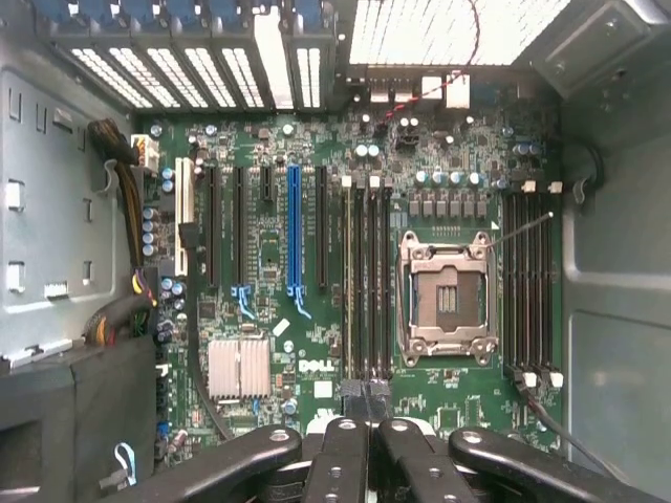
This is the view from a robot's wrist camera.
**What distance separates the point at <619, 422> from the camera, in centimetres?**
26.3

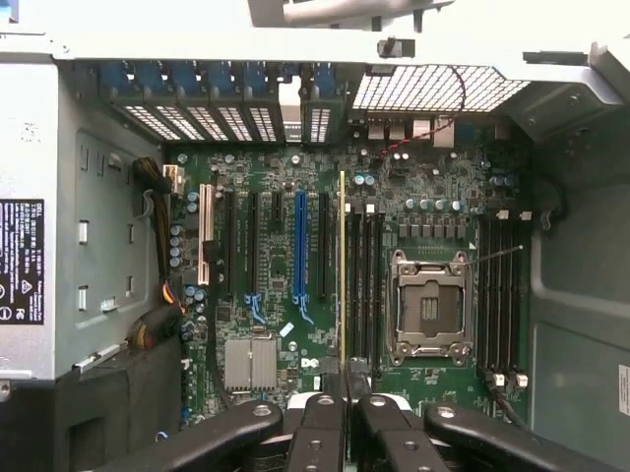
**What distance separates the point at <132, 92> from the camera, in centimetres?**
23.4

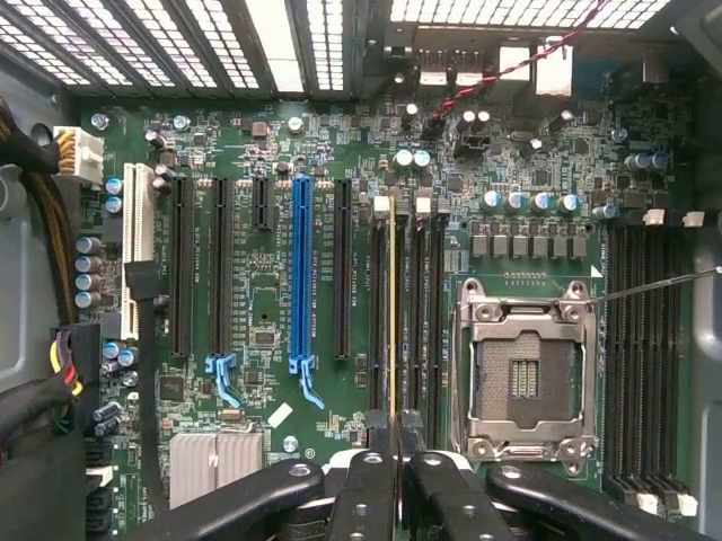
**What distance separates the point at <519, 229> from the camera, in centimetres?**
23.2

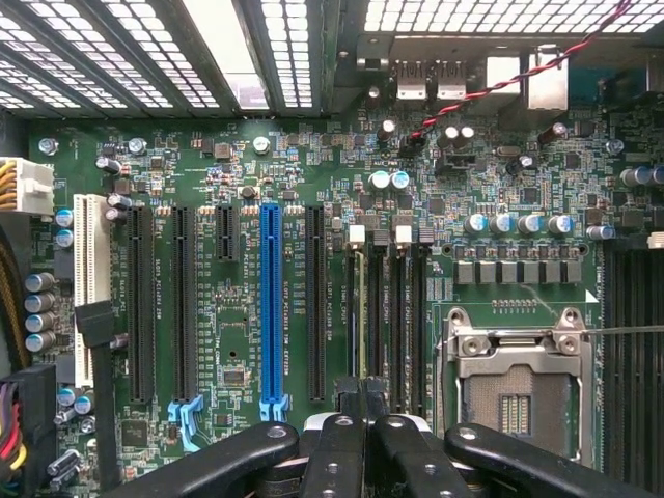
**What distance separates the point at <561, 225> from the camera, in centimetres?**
19.0

